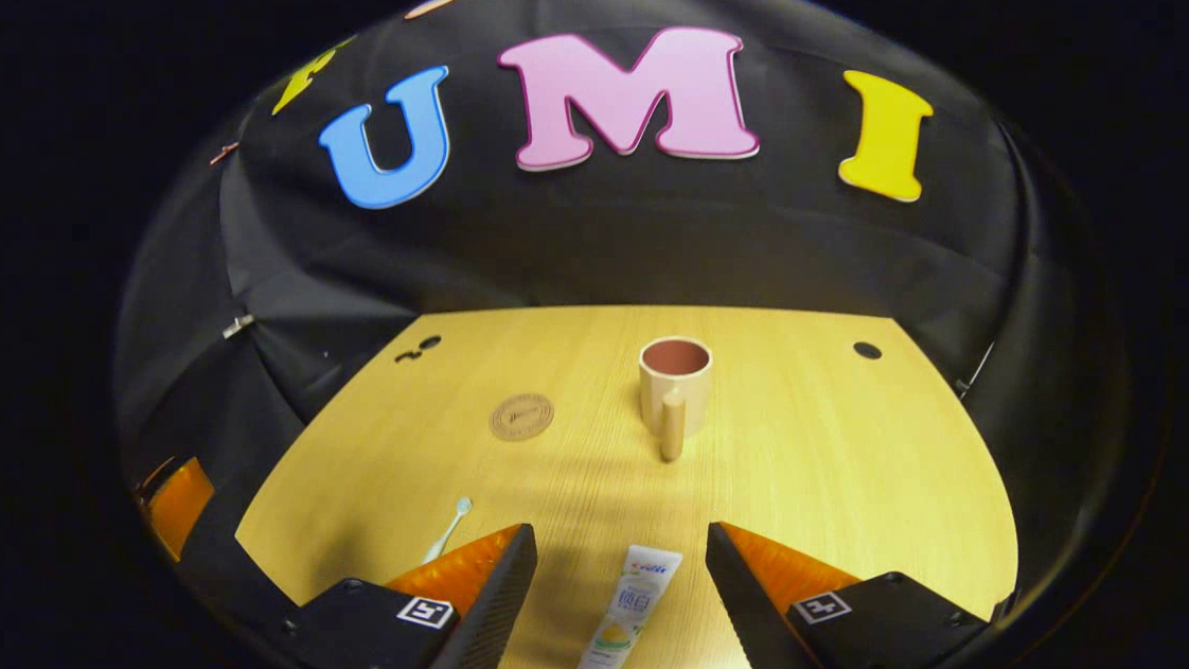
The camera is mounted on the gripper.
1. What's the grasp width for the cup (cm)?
7.0 centimeters
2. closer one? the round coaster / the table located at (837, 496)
the table
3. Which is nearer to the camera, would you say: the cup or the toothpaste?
the toothpaste
